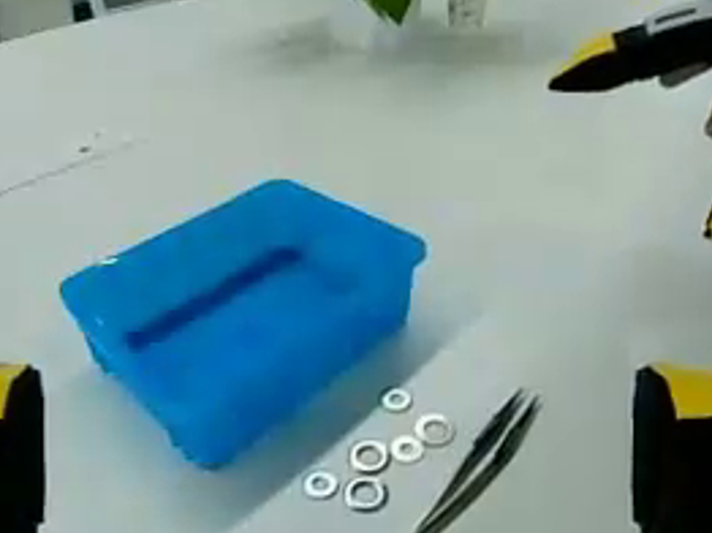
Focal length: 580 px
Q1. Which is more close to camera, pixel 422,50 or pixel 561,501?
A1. pixel 561,501

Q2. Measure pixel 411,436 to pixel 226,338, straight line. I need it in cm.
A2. 11.8

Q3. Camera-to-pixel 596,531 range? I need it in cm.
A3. 22.2

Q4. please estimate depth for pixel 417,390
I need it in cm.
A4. 29.9

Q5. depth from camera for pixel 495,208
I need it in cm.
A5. 44.2

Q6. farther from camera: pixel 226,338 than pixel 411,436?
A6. Yep.

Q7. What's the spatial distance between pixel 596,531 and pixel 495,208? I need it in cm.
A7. 27.7

